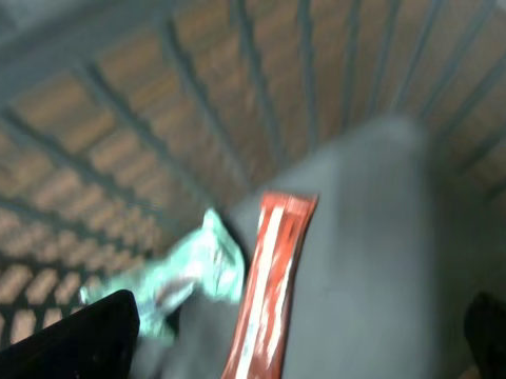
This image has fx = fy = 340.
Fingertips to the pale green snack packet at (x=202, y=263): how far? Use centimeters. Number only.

22.0

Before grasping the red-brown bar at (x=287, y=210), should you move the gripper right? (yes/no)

No

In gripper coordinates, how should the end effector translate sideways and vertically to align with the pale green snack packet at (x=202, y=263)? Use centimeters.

8.3 left; 11.6 down

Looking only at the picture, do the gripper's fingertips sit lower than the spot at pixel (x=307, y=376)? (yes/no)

No

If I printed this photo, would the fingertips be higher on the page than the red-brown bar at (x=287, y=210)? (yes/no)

No

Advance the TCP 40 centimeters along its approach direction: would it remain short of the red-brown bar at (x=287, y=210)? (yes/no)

No

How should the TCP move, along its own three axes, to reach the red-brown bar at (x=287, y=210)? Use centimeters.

1.1 left; 8.6 down; 21.0 forward

